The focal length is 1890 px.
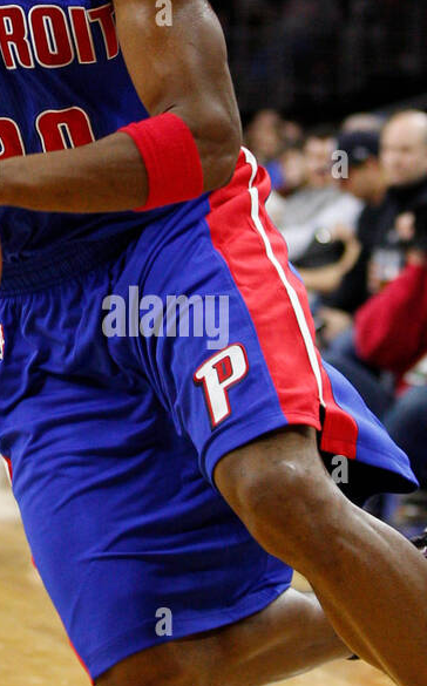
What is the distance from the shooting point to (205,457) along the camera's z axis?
2981 mm

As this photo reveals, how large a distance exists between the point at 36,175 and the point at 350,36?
12.6 meters

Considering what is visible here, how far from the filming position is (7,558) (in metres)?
6.43

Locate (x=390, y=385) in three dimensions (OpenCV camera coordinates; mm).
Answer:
(732, 175, 7879)

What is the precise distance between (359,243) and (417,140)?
2.85 feet

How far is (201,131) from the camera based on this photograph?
2994 mm

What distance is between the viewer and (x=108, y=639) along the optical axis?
3.16 meters

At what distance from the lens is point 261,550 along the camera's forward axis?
333cm

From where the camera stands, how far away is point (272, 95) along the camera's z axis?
1522 cm

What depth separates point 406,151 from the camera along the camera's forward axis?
762cm

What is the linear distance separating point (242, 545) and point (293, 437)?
0.43 m

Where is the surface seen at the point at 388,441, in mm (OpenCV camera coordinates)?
(298, 167, 3221)

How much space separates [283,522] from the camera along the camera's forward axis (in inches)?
113

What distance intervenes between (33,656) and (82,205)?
95.6 inches

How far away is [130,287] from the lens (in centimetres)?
325

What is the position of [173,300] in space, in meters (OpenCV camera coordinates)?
(-0.07, -0.07, 3.14)

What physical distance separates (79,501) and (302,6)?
13.1m

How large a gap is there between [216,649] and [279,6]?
13.1m
